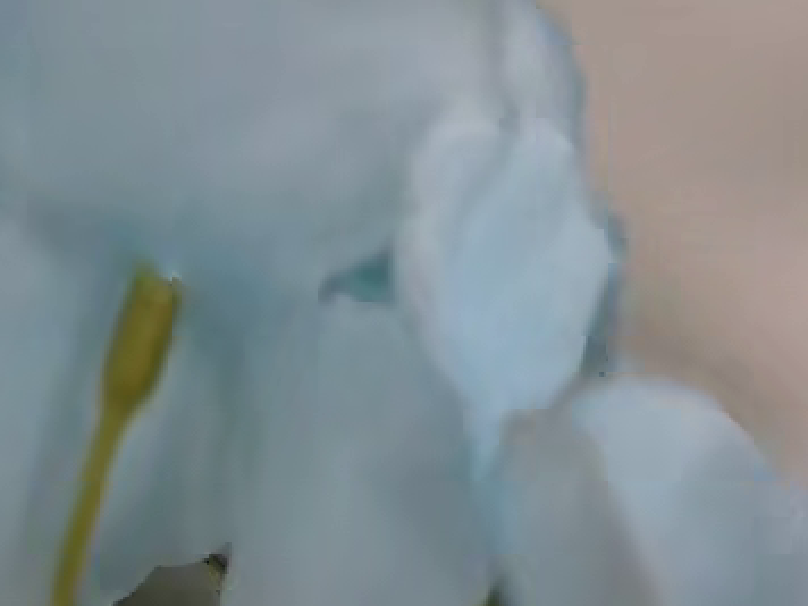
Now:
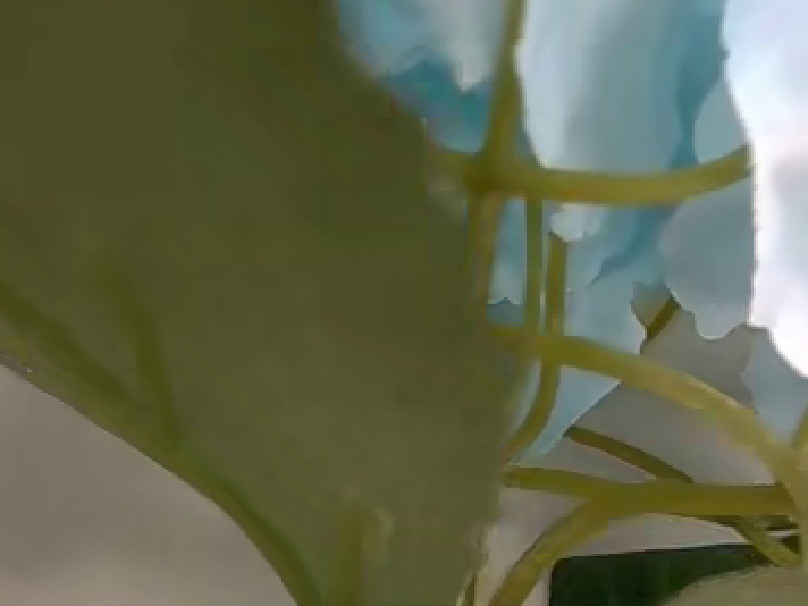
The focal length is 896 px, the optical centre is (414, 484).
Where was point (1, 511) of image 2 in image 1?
out of view
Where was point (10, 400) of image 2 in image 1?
out of view
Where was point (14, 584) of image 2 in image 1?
out of view
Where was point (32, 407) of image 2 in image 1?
out of view
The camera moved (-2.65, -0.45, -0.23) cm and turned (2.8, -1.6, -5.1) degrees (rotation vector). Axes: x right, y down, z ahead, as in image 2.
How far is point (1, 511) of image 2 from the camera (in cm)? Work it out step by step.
Match in image 1: out of view, so can't triangulate
Depth by eye ≈ 13.4 cm
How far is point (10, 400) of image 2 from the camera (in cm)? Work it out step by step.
Match in image 1: out of view, so can't triangulate
Depth by eye ≈ 13.5 cm
